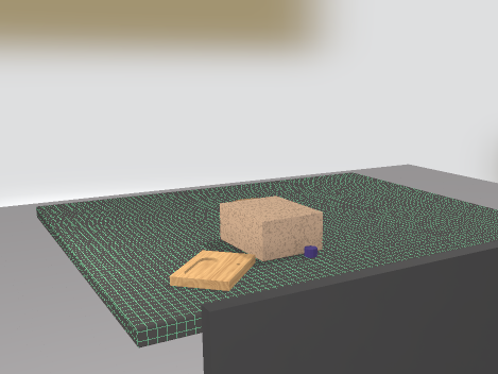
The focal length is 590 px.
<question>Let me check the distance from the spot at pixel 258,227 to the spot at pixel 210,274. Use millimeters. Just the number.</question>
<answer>152</answer>
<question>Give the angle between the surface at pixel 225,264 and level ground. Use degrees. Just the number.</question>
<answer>0</answer>
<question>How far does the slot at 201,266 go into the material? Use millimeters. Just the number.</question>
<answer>5</answer>
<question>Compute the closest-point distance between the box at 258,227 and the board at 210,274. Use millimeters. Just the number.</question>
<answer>14</answer>
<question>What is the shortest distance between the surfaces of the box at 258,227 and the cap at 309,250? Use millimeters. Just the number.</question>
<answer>7</answer>
